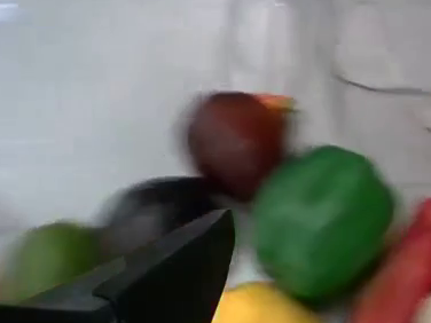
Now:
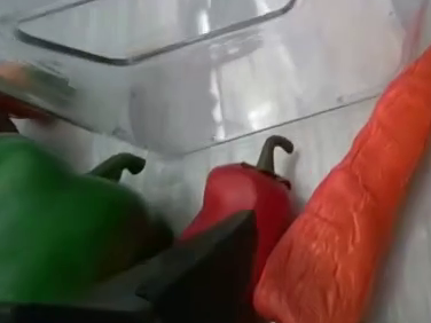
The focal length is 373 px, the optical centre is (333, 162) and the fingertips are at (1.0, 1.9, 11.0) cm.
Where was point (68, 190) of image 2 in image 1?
[377, 192]
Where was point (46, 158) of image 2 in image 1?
[369, 171]
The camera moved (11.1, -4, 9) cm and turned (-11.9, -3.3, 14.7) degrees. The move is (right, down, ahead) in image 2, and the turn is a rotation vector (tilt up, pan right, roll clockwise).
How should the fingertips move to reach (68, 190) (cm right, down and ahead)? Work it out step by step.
Same point in image 1: (377, 192)
Lens distortion: small
Without the rotation = (377, 192) rotated by (11.9, 3.3, -14.7) degrees = (396, 100)
Disparity in x = 396 - 68 = 328 px
Pixels from centre = 396 - 333 = 63 px
Depth = (focal length * move right - pixels from centre * move ahead) / disparity = (373 * 11.1 - 63 * 9) / 328 = (4140.3 - 567) / 328 = 3573.3 / 328 = 10.9 cm
Right of the camera: about -7.9 cm
Down from the camera: about 0.8 cm
From the fingertips = (right, down, depth) - fingertips = (-7.9, 0.8, 10.9) - (1.0, 1.9, 11.0) = (-8.9, -1.1, -0.1) cm
Is that point where the fingertips would close? no
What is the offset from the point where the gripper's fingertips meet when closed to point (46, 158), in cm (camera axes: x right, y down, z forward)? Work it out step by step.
Same point in image 1: (369, 171)
Lens distortion: small
Without the rotation = (369, 171) rotated by (11.9, 3.3, -14.7) degrees = (383, 81)
Disparity in x = 383 - 46 = 337 px
Pixels from centre = 383 - 333 = 50 px
Depth = (focal length * move right - pixels from centre * move ahead) / disparity = (373 * 11.1 - 50 * 9) / 337 = (4140.3 - 450) / 337 = 3690.3 / 337 = 11.0 cm
Right of the camera = (x - centre x) * depth / focal length = (46 - 333) * 11.0 / 373 = -8.5 cm
Down from the camera = (y - centre y) * depth / focal length = (158 - 162) * 11.0 / 373 = -0.1 cm
From the fingertips = (right, down, depth) - fingertips = (-8.5, -0.1, 11.0) - (1.0, 1.9, 11.0) = (-9.5, -2.0, 0.0) cm
Is that point where the fingertips would close? no
